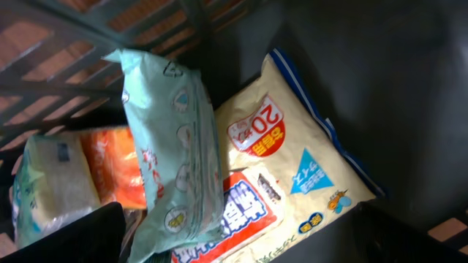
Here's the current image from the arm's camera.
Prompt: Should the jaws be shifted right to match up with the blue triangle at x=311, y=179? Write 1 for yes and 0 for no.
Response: 1

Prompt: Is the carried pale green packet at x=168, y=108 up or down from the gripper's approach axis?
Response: Up.

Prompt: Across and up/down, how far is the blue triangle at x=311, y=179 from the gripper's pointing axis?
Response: Right 5.1 cm and down 2.7 cm.

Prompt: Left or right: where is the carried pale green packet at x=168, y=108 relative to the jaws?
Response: Left.

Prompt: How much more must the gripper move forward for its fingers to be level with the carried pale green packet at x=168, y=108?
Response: 3.5 cm.

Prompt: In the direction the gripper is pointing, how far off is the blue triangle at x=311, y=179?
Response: 5.9 cm.

